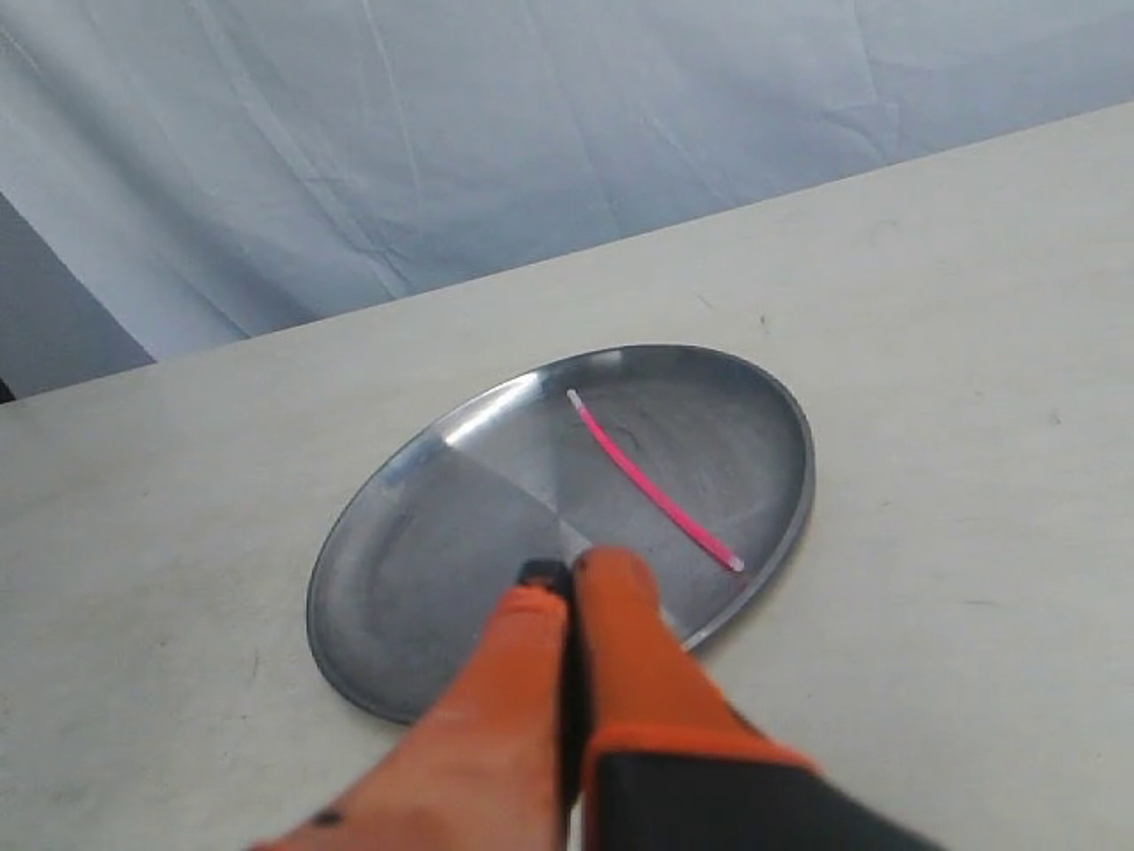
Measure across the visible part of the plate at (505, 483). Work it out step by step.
Actual size ≈ 25.0 cm
Edges: (311, 585), (812, 455)
Apparent size = √((812 − 311)² + (585 − 455)²) = 518 px
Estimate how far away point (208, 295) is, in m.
0.969
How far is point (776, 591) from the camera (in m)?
0.345
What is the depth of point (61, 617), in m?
0.541
